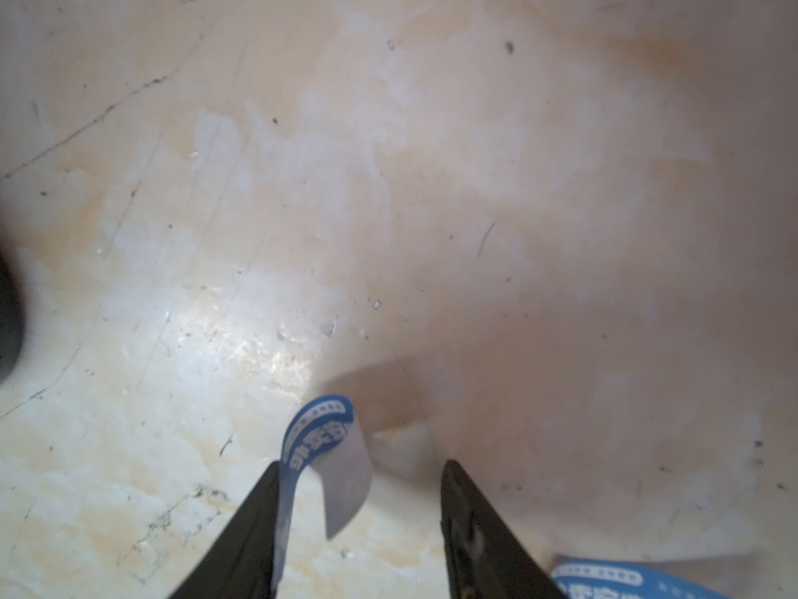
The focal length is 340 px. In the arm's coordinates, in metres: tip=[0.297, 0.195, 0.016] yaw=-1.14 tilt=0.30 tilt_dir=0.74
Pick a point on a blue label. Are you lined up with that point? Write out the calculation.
Blue label: pixel (323, 450)
Where the gripper would land: (361, 482)
Error right in the picture ≈ -0.009 m
Error up in the picture ≈ 0.011 m
Picture right, in the arm's axes = (cos(yaw), sin(yaw)) = (cos(-1.14), sin(-1.14)) = (0.418, -0.909)
Picture up, in the arm's axes = (-sin(yaw), cos(yaw)) = (0.909, 0.418)
Move = error right × picture right + error up × picture up = -0.009 × (0.418, -0.909) + 0.011 × (0.909, 0.418) = (0.006, 0.013) m
Goal = tip + move = (0.297, 0.195) + (0.006, 0.013) = (0.303, 0.208) m
Distance to move = √(0.006² + 0.013²) = 0.014 m
Lined up (within 0.02 m)? 0.014 < 0.02, so yes
